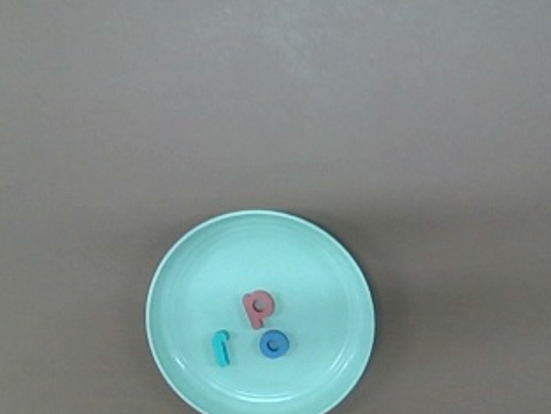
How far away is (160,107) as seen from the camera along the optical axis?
590 mm

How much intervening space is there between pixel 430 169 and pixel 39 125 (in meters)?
0.344

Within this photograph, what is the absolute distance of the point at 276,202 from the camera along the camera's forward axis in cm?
59.4

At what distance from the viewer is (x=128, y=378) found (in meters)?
0.632

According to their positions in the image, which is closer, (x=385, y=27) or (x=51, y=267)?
(x=385, y=27)

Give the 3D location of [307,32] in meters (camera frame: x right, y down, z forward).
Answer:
(0.027, -0.147, 0.569)

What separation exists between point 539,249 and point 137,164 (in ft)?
1.170

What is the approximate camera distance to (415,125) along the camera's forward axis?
1.880 feet

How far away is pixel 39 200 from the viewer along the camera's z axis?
613mm

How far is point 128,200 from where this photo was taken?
1.987ft

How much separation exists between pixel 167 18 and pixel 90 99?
0.320 ft

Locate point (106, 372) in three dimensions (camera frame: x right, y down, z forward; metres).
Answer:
(-0.156, 0.153, 0.633)

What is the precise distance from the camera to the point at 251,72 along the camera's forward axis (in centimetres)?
57.8

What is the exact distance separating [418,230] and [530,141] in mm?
121

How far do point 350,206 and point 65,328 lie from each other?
284 millimetres

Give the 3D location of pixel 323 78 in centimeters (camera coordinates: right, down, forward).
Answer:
(4.1, -10.9, 57.4)

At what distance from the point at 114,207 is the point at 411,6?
0.309 m

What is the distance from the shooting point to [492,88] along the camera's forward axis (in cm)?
56.2

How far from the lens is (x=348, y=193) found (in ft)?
1.928

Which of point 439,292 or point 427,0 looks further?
point 439,292
